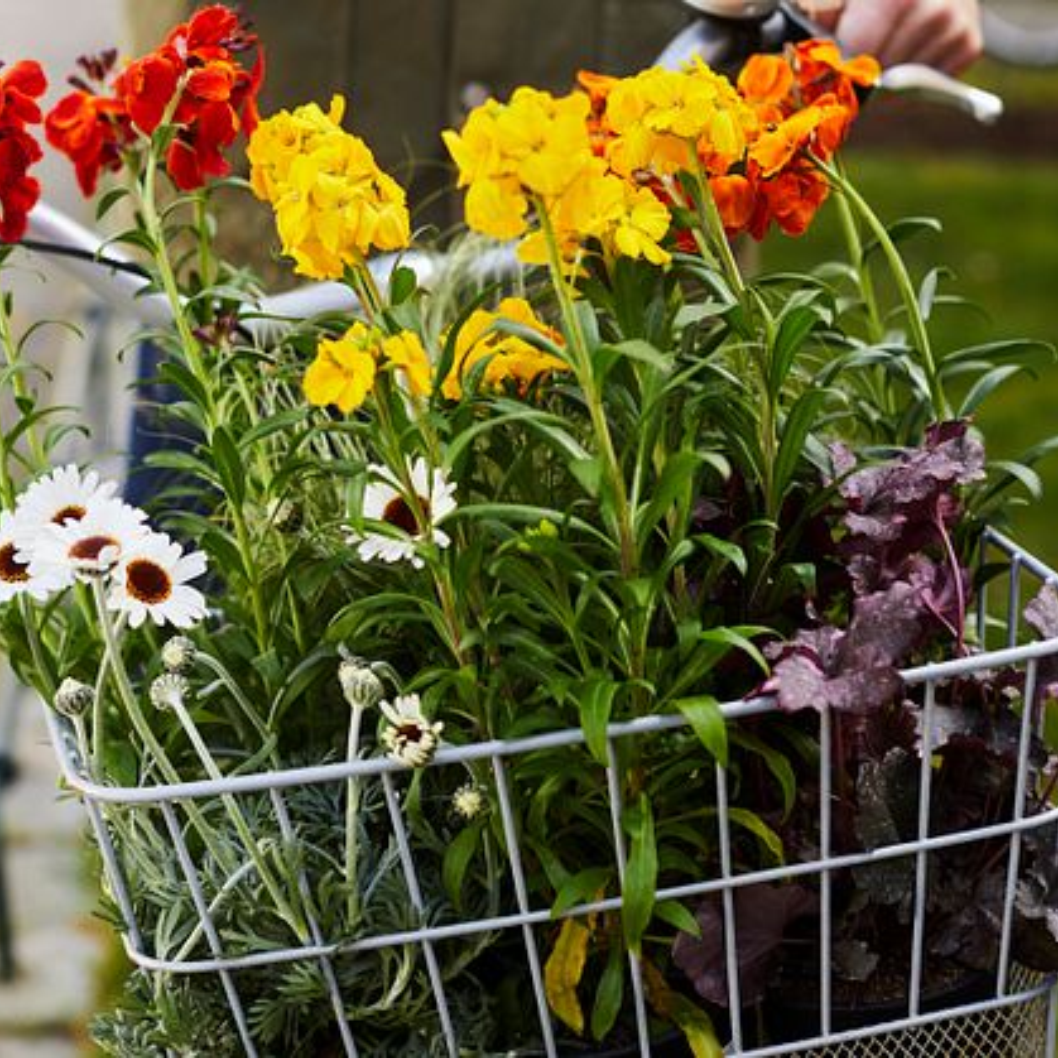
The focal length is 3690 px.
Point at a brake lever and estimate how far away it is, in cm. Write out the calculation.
Position in the image: (940, 92)
Edge pixels: (882, 71), (1003, 112)
Size in the image = sqrt((1003 - 882)^2 + (112 - 71)^2) = 128 px
Physical size: about 5.5 cm
Depth = focal length * physical size / size in the image = 3690 * 5.5 / 128 = 158.6 cm
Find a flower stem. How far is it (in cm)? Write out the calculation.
Position in the image: (592, 400)
Edge pixels: (541, 203), (637, 571)
Size in the image = sqrt((637 - 541)^2 + (571 - 203)^2) = 380 px
Physical size: about 12.8 cm
Depth = focal length * physical size / size in the image = 3690 * 12.8 / 380 = 124.3 cm
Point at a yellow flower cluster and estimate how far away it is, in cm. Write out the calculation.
Position in the image: (551, 180)
Edge pixels: (453, 130), (670, 258)
Size in the image = sqrt((670 - 453)^2 + (258 - 130)^2) = 252 px
Physical size: about 8.4 cm
Depth = focal length * physical size / size in the image = 3690 * 8.4 / 252 = 123.0 cm
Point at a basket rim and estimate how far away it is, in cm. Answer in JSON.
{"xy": [574, 736], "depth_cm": 122.5}
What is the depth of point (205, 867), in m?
1.264
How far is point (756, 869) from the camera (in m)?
1.293
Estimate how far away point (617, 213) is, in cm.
126.1
